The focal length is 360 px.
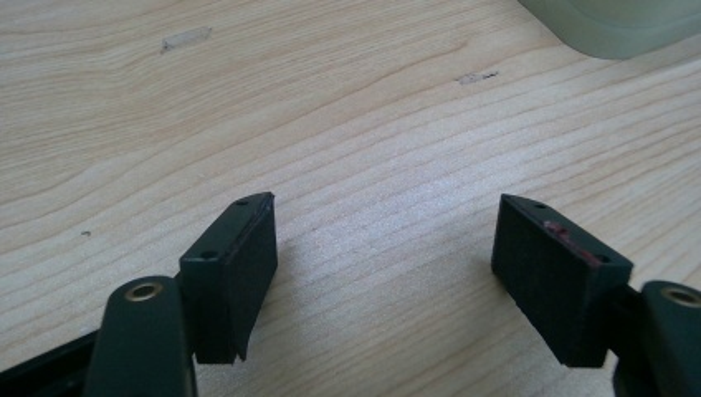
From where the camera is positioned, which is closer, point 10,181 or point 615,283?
point 615,283

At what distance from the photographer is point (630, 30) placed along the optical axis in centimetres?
14.0

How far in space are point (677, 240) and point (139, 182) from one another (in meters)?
0.174

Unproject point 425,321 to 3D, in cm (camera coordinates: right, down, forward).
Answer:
(2.1, 3.4, 9.9)

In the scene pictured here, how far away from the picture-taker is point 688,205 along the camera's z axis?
0.117 meters

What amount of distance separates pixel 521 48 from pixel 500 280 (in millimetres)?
108

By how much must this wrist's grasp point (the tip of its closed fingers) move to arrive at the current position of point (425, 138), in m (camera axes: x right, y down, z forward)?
(0.018, -0.029, 0.017)

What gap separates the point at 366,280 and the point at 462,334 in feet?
0.098

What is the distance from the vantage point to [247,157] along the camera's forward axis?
126 millimetres

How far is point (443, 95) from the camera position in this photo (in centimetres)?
14.1

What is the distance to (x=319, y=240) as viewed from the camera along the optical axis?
0.111 metres

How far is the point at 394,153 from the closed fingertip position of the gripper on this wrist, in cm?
2.8

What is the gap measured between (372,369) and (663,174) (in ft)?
0.390

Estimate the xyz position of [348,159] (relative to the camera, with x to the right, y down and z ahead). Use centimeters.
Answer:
(-0.1, -1.4, 12.5)

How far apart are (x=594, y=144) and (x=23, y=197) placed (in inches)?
7.76

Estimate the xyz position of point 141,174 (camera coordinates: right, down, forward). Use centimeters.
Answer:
(-7.2, -0.8, 12.2)

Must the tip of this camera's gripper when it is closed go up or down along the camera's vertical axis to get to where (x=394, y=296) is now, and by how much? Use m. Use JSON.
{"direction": "down", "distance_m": 0.021}

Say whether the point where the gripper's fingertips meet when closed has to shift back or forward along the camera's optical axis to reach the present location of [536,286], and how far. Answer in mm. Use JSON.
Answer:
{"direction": "back", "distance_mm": 38}

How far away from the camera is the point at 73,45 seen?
0.155 metres

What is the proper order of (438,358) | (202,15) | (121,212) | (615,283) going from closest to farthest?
(615,283), (438,358), (121,212), (202,15)

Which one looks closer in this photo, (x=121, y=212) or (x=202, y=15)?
(x=121, y=212)

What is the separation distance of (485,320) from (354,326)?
3.6cm

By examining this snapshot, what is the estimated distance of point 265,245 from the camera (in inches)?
3.29

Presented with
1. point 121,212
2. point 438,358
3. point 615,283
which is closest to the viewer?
point 615,283

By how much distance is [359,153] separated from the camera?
12.7 centimetres

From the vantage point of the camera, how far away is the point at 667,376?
1.90 inches

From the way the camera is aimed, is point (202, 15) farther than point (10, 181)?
Yes
